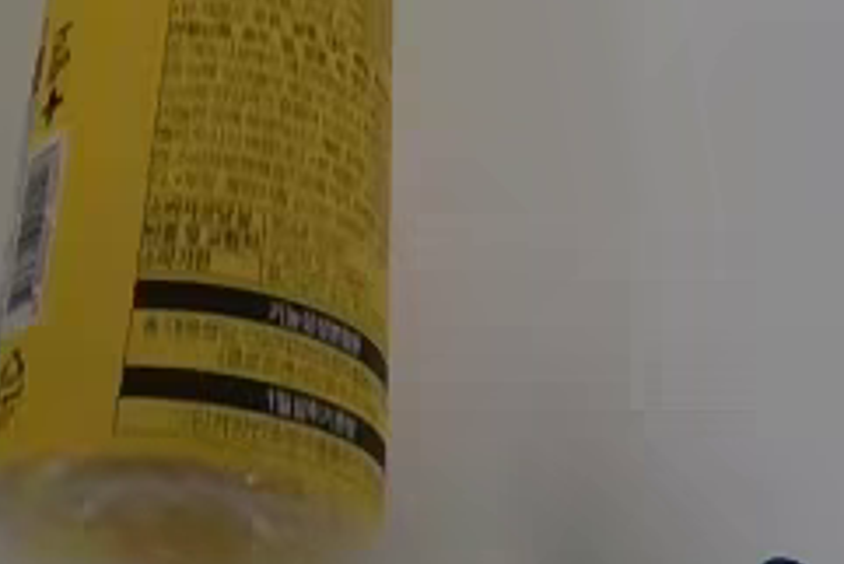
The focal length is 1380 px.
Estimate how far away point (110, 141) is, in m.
0.207
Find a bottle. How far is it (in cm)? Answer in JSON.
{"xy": [197, 264], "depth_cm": 19.5}
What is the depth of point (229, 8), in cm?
21.6
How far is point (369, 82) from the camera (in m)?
0.227
